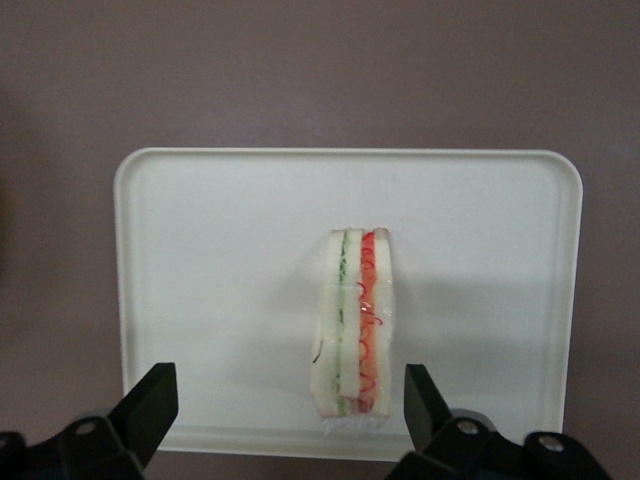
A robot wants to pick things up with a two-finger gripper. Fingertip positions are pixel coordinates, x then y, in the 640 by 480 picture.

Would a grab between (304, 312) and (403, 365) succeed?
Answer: Yes

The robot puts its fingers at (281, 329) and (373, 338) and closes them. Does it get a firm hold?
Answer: No

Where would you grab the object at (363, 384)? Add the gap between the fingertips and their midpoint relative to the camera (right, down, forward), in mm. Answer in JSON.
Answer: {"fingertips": [[304, 318], [403, 323]], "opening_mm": 75, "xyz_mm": [23, 57, 293]}

